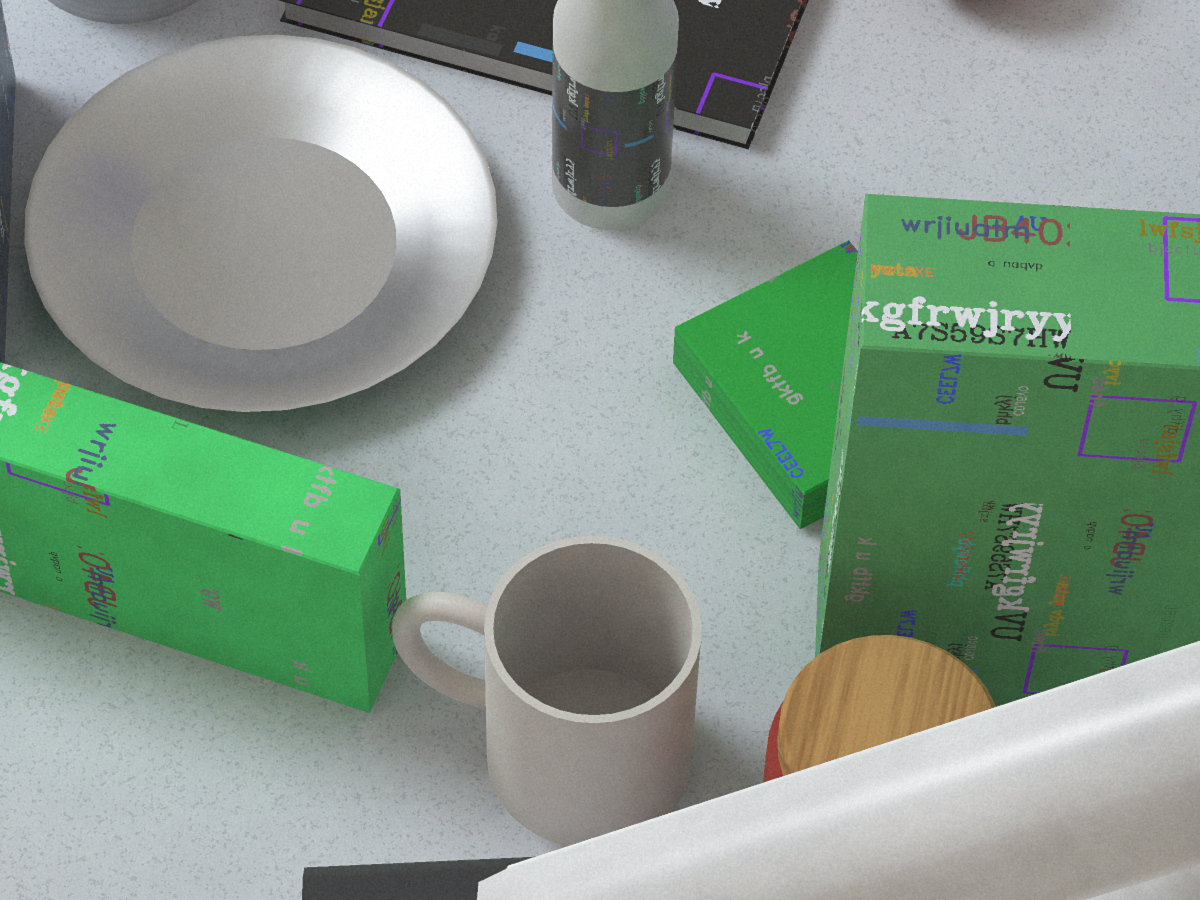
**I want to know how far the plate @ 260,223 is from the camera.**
Seen from the camera, the plate @ 260,223 lies at a depth of 1.40 metres.

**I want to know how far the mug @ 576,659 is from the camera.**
Seen from the camera, the mug @ 576,659 lies at a depth of 1.29 metres.

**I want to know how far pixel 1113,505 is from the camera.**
Seen from the camera, pixel 1113,505 lies at a depth of 1.17 metres.

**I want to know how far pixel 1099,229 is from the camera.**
Seen from the camera, pixel 1099,229 lies at a depth of 1.13 metres.

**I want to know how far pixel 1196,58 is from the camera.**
Seen from the camera, pixel 1196,58 lies at a depth of 1.46 metres.

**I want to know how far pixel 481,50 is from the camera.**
Seen from the camera, pixel 481,50 lies at a depth of 1.44 metres.

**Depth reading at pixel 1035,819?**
The distance from the camera to pixel 1035,819 is 0.70 metres.

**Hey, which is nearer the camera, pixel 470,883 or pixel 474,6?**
Between pixel 470,883 and pixel 474,6, the lens is nearest to pixel 470,883.

